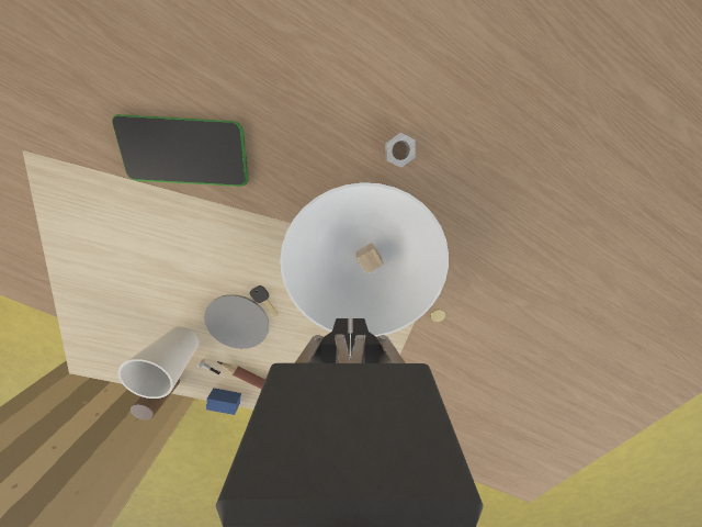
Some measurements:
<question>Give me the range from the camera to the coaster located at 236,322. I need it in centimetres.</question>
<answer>39.7</answer>
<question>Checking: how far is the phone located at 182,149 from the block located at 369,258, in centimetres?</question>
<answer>25.9</answer>
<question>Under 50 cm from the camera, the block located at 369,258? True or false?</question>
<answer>true</answer>
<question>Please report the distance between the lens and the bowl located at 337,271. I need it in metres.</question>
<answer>0.360</answer>
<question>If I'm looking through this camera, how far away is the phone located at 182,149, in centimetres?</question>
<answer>29.8</answer>
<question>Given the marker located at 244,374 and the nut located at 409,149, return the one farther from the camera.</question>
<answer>marker</answer>
